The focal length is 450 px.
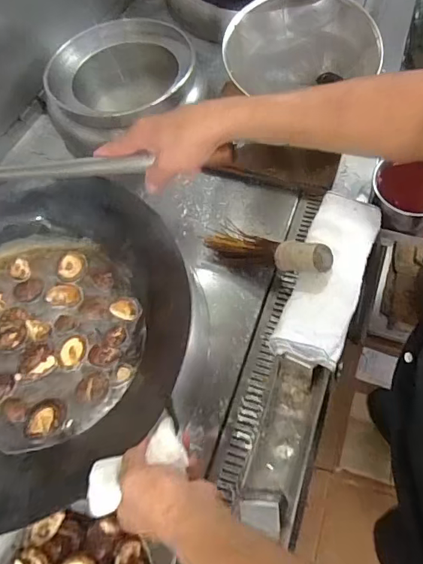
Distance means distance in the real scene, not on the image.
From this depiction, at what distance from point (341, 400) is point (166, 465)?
3.487ft

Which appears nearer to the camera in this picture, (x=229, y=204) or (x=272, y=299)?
(x=272, y=299)

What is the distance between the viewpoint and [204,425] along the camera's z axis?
2.705 ft

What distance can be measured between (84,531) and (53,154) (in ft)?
2.622

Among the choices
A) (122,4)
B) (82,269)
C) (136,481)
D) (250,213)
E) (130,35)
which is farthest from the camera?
(122,4)

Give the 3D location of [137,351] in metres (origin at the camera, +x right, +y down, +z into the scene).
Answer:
(-0.098, 0.091, 0.724)

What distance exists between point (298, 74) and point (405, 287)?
92.7 centimetres

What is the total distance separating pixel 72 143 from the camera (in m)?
1.062

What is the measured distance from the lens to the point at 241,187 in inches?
39.25

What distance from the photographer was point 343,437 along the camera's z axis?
1472mm

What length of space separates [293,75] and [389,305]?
91.3 cm

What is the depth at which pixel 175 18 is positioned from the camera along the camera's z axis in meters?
1.301

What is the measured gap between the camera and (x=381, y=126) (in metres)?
0.425

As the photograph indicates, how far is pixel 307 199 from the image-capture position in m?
0.963

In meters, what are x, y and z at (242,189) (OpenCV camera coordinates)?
(0.072, -0.209, 0.997)

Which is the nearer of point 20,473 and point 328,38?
point 20,473

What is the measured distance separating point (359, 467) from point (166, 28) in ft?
4.451

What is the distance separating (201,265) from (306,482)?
0.425 meters

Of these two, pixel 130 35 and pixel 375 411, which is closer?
pixel 130 35

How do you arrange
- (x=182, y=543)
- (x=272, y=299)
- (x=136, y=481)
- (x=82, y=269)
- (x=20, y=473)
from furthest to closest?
(x=272, y=299), (x=82, y=269), (x=20, y=473), (x=136, y=481), (x=182, y=543)

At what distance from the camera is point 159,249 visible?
74.6cm

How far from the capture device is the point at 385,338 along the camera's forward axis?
149.3 centimetres

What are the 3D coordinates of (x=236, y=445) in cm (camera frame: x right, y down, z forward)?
(5.1, 25.4, 80.9)
